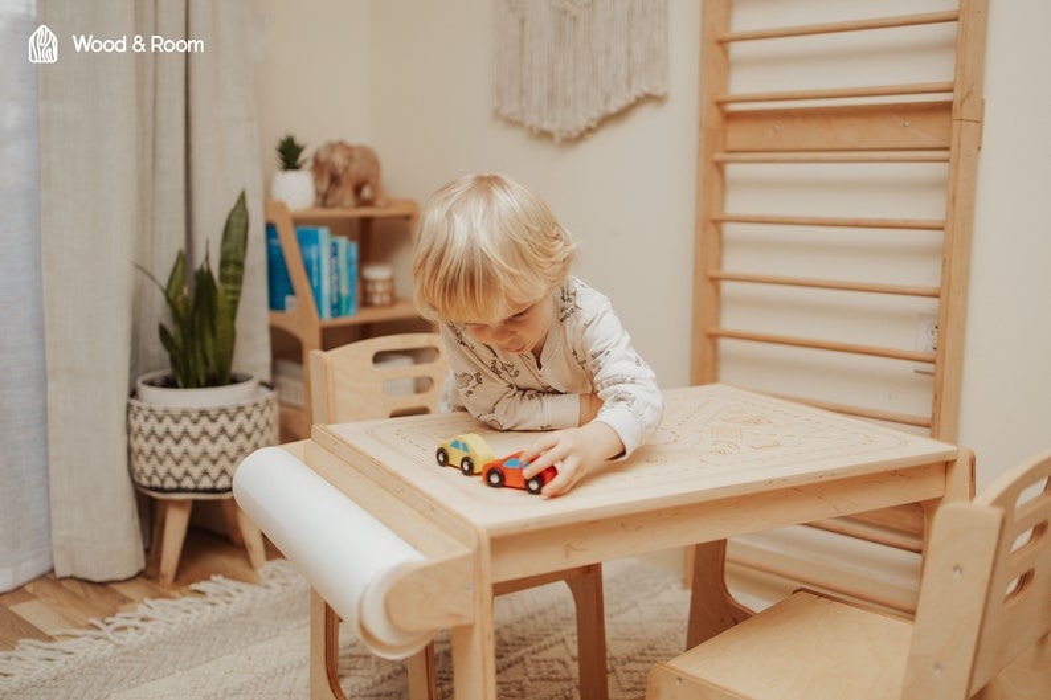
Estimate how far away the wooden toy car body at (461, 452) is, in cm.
132.1
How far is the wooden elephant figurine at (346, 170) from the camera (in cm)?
288.7
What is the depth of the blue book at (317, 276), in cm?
275.2
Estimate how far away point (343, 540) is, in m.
1.179
